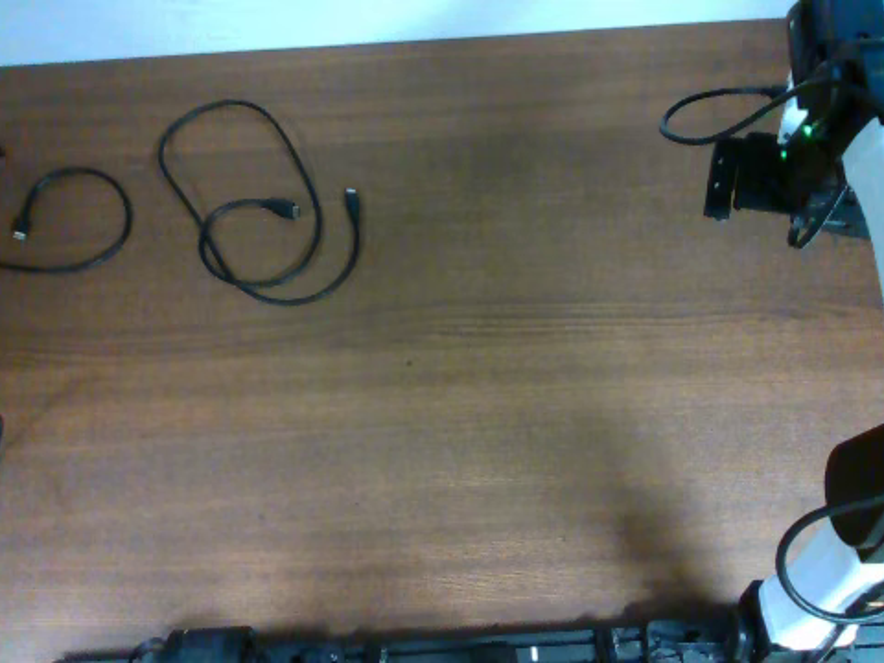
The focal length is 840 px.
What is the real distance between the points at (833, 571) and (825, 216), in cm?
27.6
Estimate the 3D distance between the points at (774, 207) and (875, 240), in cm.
17.0
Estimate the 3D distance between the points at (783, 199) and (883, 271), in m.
0.18
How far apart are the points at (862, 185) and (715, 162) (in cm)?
20.1
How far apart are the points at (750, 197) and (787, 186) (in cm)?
3.3
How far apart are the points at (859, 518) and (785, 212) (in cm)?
27.5
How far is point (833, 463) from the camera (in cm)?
52.2
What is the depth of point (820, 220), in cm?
67.3
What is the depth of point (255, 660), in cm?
70.1
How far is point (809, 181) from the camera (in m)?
0.62
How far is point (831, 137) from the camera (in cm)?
54.1
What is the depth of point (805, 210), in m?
0.67
